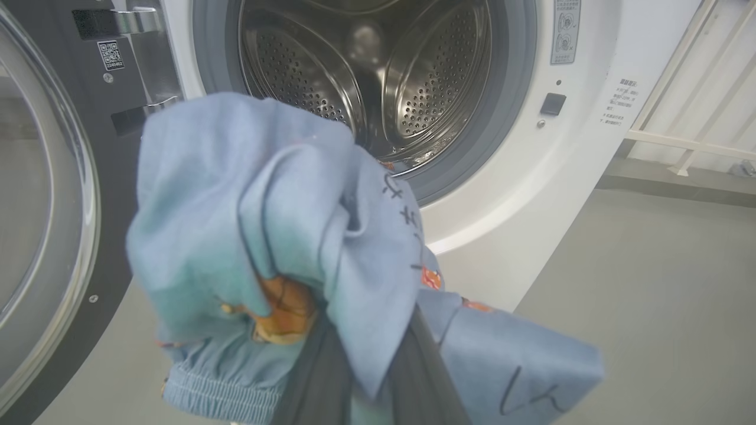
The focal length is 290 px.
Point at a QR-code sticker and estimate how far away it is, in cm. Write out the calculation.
Location: (110, 55)
Edge pixels: (106, 41), (115, 69)
Apparent span = √((115 - 106)² + (69 - 41)²) = 29 px
Real span ≈ 2.0 cm
Distance from the camera = focal length × real span / apparent span = 290 × 2.0 / 29 = 20.0 cm
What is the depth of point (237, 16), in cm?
25.5
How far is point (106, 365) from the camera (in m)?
0.44
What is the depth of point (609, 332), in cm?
59.8
